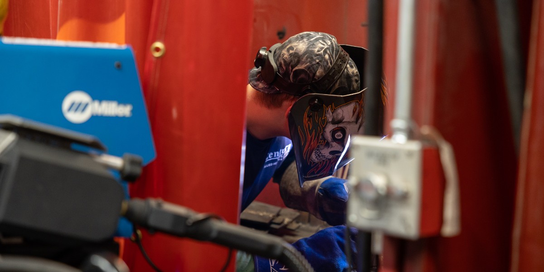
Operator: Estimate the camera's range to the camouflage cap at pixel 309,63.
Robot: Its depth is about 165.2 cm.
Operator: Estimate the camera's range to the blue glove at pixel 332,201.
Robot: Its depth is about 187.2 cm.
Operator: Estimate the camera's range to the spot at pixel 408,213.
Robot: Its depth is about 89.3 cm.
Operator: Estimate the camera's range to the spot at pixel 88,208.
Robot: Its depth is about 93.9 cm.
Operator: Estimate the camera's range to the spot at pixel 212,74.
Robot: Its depth is about 116.3 cm.
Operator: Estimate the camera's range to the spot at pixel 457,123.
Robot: Its depth is about 94.5 cm.
